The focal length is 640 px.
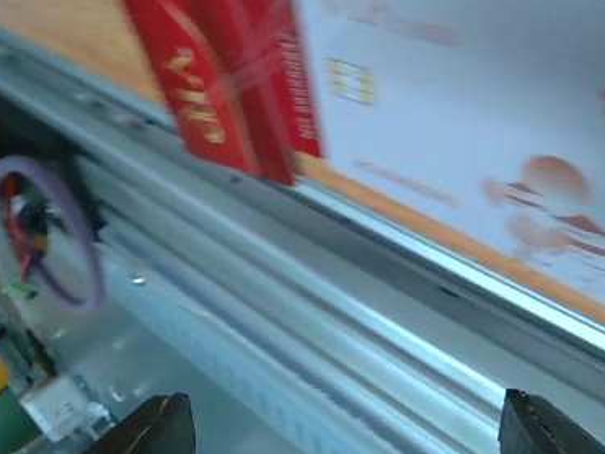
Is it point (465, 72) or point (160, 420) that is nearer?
point (160, 420)

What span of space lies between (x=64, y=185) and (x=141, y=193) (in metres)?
0.055

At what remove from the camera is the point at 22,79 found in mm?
310

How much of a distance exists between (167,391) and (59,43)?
0.275 meters

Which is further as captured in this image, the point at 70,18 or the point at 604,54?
the point at 70,18

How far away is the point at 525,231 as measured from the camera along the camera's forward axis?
11.9cm

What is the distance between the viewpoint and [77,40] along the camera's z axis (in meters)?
0.219

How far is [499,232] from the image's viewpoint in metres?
0.125

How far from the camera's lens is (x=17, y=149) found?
0.318 m

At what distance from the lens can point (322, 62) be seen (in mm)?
133

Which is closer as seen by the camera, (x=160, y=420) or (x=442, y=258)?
(x=160, y=420)

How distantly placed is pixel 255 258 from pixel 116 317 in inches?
9.39

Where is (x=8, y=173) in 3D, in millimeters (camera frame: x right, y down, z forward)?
(-147, -27, 329)

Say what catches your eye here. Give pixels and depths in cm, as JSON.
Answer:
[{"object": "white card", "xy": [560, 157], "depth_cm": 10.4}]

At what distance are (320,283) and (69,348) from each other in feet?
1.788

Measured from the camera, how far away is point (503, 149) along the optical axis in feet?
0.367

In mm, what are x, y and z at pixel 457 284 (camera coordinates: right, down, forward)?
(43, 16, 175)

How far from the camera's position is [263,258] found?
21.1 cm
